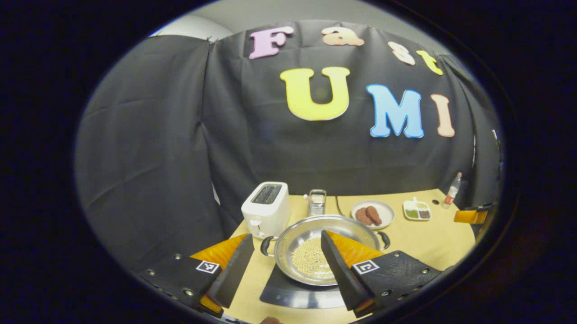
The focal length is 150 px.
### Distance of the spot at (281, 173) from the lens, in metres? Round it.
Roughly 0.77m from the viewpoint.

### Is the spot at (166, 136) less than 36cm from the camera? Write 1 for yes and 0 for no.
0

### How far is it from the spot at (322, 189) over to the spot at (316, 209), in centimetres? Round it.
My estimate is 21cm.

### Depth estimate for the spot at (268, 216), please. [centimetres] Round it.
About 41cm from the camera.

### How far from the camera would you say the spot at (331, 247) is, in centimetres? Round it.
Approximately 10cm.

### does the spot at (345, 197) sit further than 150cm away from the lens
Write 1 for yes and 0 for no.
0

